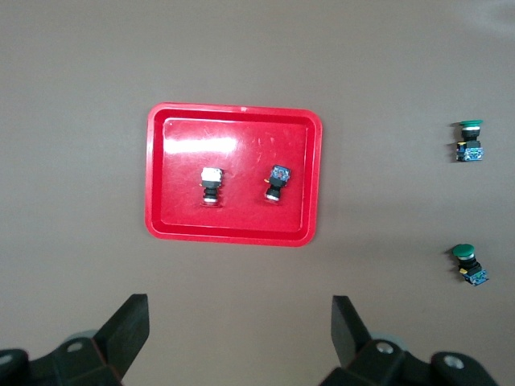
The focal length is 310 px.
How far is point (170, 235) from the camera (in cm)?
61.4
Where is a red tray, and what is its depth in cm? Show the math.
Location: (240, 140)
Edge pixels: (147, 169), (318, 179)
Size in pixels = √((318 - 147)² + (179 - 169)²) = 171 px
True size ≈ 33.1 cm
Distance from the camera = focal length · true size / size in pixels = 310 · 33.1 / 171 = 60.0 cm
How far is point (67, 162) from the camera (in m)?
0.627
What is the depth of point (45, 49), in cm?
60.8
